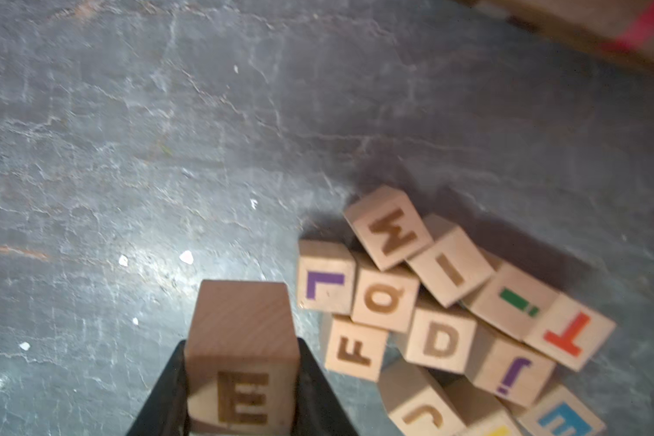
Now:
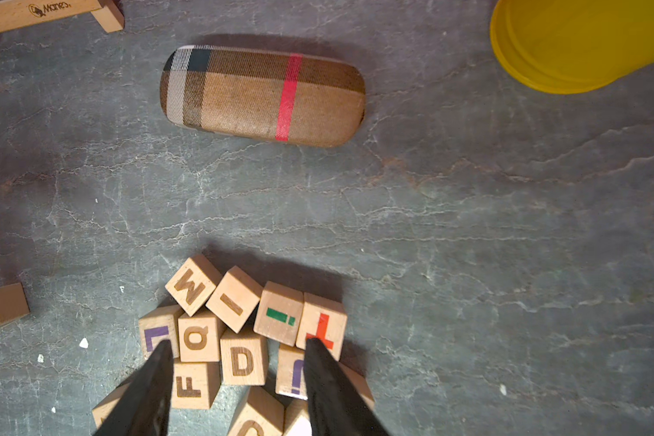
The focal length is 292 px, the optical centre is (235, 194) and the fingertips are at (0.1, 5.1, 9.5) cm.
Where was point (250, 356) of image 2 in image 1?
[455, 338]
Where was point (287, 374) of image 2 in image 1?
[498, 369]
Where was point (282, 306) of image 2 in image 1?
[526, 290]
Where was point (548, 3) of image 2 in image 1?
out of view
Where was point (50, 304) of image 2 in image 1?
[144, 197]
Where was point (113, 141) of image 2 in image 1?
out of view
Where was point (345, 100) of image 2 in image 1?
out of view
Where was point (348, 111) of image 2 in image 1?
out of view
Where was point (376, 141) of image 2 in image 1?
out of view
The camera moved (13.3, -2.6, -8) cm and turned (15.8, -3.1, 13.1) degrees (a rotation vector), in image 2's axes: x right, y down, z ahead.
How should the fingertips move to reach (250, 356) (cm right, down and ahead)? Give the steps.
Same point in image 1: (455, 338)
Lens distortion: small
Without the rotation = (455, 338) rotated by (-15.8, 3.1, -13.1) degrees = (569, 393)
Disparity in x = 569 - 250 = 319 px
Pixels from centre = 569 - 235 = 334 px
Depth = (focal length · move right - pixels from centre · move ahead) / disparity = (292 · 13.3 - 334 · (-8)) / 319 = (3883.6 - (-2672)) / 319 = 6555.6 / 319 = 20.6 cm
Right of the camera ≈ 1.0 cm
Down from the camera ≈ 10.7 cm
From the fingertips = (right, down, depth) - fingertips = (1.0, 10.7, 20.6) - (0.1, 5.1, 9.5) = (0.9, 5.6, 11.1) cm
Between the fingers? no
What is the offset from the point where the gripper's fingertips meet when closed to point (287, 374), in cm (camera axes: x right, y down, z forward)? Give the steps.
Same point in image 1: (498, 369)
Lens distortion: small
Without the rotation = (498, 369) rotated by (-15.8, 3.1, -13.1) degrees = (645, 426)
Disparity in x = 645 - 287 = 358 px
Pixels from centre = 645 - 235 = 410 px
Depth = (focal length · move right - pixels from centre · move ahead) / disparity = (292 · 13.3 - 410 · (-8)) / 358 = (3883.6 - (-3280)) / 358 = 7163.6 / 358 = 20.0 cm
Right of the camera ≈ 3.6 cm
Down from the camera ≈ 11.5 cm
From the fingertips = (right, down, depth) - fingertips = (3.6, 11.5, 20.0) - (0.1, 5.1, 9.5) = (3.5, 6.4, 10.5) cm
Between the fingers? no
